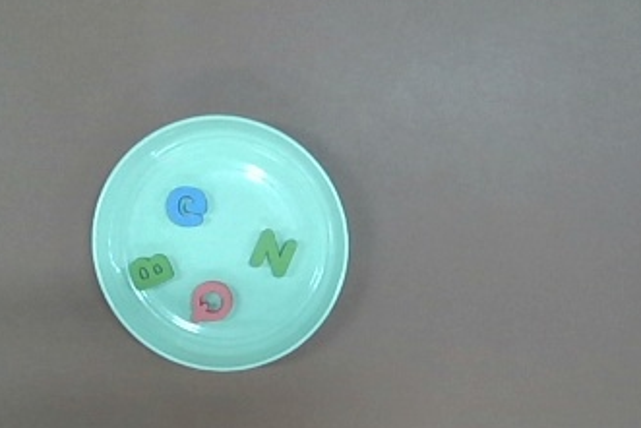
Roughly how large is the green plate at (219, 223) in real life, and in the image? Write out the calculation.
Actual span: about 19.8 cm
Edge pixels: (162, 128), (277, 356)
Span in the image = sqrt((277 - 162)^2 + (356 - 128)^2) = 255 px
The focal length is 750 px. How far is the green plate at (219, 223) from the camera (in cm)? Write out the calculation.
Distance from the camera = focal length * actual span / span in the image = 750 * 19.8 / 255 = 58.2 cm
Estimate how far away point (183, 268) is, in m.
0.60
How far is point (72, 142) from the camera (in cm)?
58.9
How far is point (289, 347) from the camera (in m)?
0.60
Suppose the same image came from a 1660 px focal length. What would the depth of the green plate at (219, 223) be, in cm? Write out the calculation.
Distance from the camera = focal length * actual span / span in the image = 1660 * 19.8 / 255 = 128.9 cm
